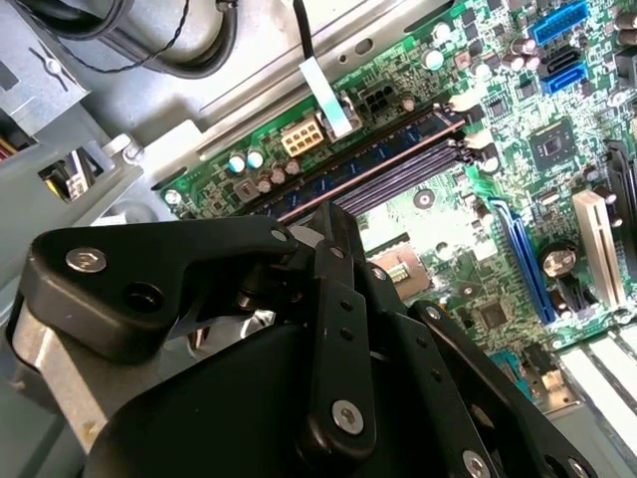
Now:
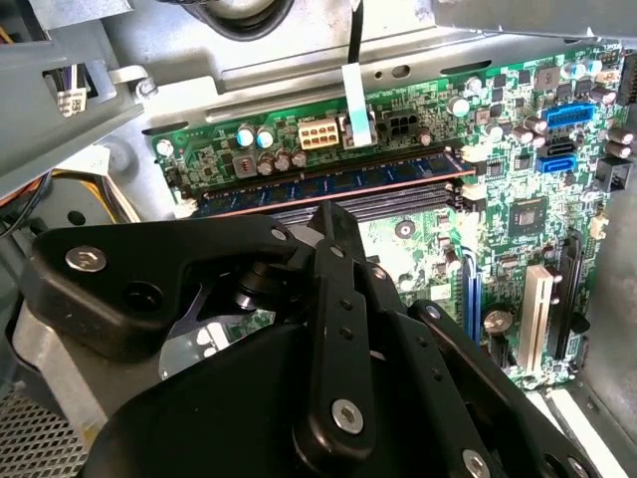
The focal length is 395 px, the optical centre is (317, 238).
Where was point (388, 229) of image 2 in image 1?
[407, 204]
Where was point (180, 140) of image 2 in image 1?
[184, 186]
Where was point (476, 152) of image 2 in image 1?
[467, 99]
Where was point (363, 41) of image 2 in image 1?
[317, 31]
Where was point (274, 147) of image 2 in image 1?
[268, 163]
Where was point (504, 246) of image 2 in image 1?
[537, 183]
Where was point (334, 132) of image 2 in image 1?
[316, 130]
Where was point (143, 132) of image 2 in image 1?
[152, 189]
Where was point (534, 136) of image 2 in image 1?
[526, 59]
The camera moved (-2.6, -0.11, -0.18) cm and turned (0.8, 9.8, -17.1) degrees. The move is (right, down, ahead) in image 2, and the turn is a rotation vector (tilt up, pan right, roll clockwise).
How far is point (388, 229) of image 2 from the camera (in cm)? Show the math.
In image 1: (407, 204)
Lens distortion: small
Corrected for the turn = (407, 204) rotated by (-0.8, -9.8, 17.1) degrees = (344, 228)
Shift in x = 344 - 388 = -44 px
Pixels from centre = 344 - 317 = 27 px
Depth = (focal length * move right - pixels from centre * move ahead) / shift = (395 * (-2.6) - 27 * (-0.18)) / (-44) = (-1027 - (-4.86)) / (-44) = -1022.14 / (-44) = 23.2 cm
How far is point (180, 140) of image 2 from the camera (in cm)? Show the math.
In image 1: (184, 186)
Lens distortion: small
Corrected for the turn = (184, 186) rotated by (-0.8, -9.8, 17.1) degrees = (128, 138)
Shift in x = 128 - 180 = -52 px
Pixels from centre = 128 - 317 = -189 px
Depth = (focal length * move right - pixels from centre * move ahead) / shift = (395 * (-2.6) - (-189) * (-0.18)) / (-52) = (-1027 - 34.02) / (-52) = -1061.02 / (-52) = 20.4 cm
